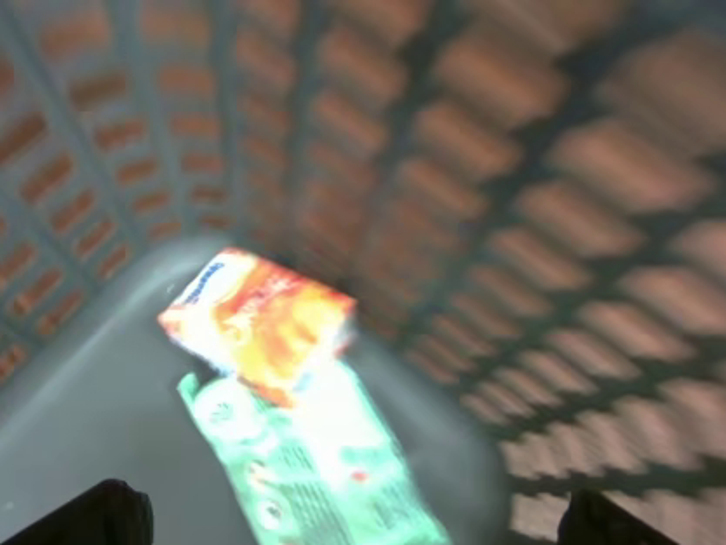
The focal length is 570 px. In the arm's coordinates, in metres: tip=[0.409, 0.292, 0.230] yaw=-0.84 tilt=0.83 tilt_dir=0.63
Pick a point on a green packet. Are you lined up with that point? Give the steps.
Green packet: pixel (338, 516)
Spot straight below the gripper: (308, 524)
Gap right in the picture ≈ 0.014 m
Gap up in the picture ≈ 0.004 m
Picture right, in the arm's axes = (cos(yaw), sin(yaw)) = (cos(-0.84), sin(-0.84)) = (0.667, -0.745)
Picture up, in the arm's axes = (-sin(yaw), cos(yaw)) = (0.745, 0.667)
Move = gap right · picture right + gap up · picture up = 0.014 · (0.667, -0.745) + 0.004 · (0.745, 0.667) = (0.012, -0.008) m
Goal = tip + move = (0.409, 0.292) + (0.012, -0.008) = (0.421, 0.284) m
Distance to move = √(0.012² + (-0.008)²) = 0.014 m
Lined up (within 0.02 m)? 0.014 < 0.02, so yes
